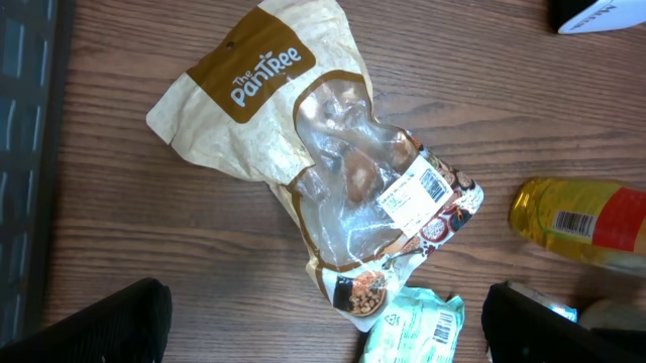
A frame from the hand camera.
Given the snack bag seen at (263, 116) and the mint-green pack, which one is farther from the end-effector's fingertips?
the mint-green pack
From the camera's view, does the gripper sit left or right of the yellow bottle?
left
Which way in the image, up or down, should the robot move the yellow bottle to put it at the snack bag seen at (263, 116)?
up
Would going 10 inches forward take the gripper's fingertips beyond the yellow bottle?
yes
